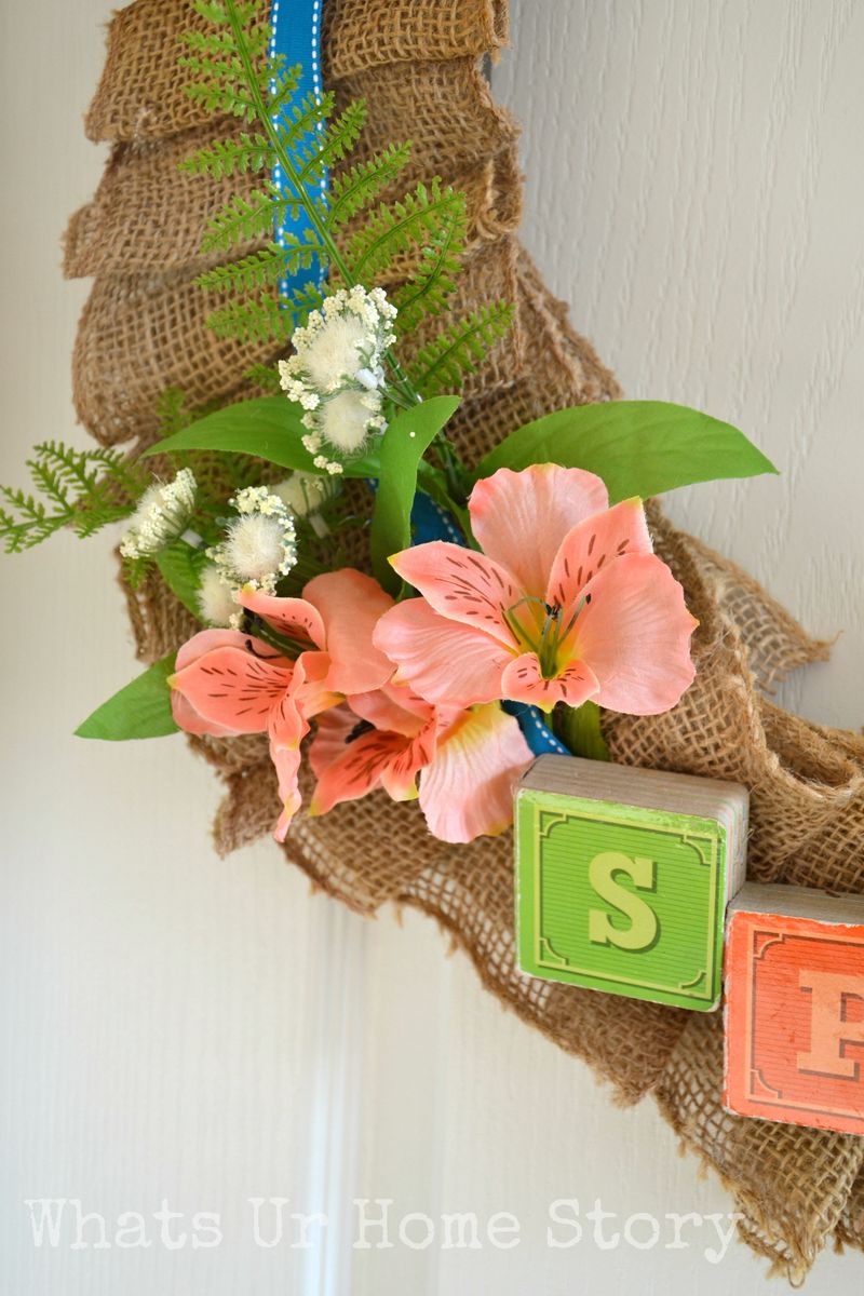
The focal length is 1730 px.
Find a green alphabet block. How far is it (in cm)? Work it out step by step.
Location: (628, 877)
Opposite edges: (557, 756), (694, 1010)
Apparent size = √((694 − 557)² + (1010 − 756)²) = 289 px
Actual size ≈ 6.6 cm
Distance = focal length × actual size ÷ apparent size = 1730 × 6.6 ÷ 289 = 39.5 cm
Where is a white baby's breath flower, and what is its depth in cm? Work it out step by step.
Location: (341, 369)
Opposite edges: (325, 469), (356, 285)
Apparent size = √((356 − 325)² + (469 − 285)²) = 187 px
Actual size ≈ 4.0 cm
Distance = focal length × actual size ÷ apparent size = 1730 × 4.0 ÷ 187 = 37.0 cm
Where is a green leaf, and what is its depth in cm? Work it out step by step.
Location: (632, 447)
Opposite edges: (495, 447), (770, 460)
Apparent size = √((770 − 495)² + (460 − 447)²) = 275 px
Actual size ≈ 6.1 cm
Distance = focal length × actual size ÷ apparent size = 1730 × 6.1 ÷ 275 = 38.4 cm
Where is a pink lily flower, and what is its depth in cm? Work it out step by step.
Location: (543, 602)
Opposite edges: (388, 611), (688, 611)
Apparent size = 688 − 388 = 300 px
Actual size ≈ 6.5 cm
Distance = focal length × actual size ÷ apparent size = 1730 × 6.5 ÷ 300 = 37.5 cm
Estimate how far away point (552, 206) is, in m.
0.432
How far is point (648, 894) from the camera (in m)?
0.390
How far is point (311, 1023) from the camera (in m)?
0.500
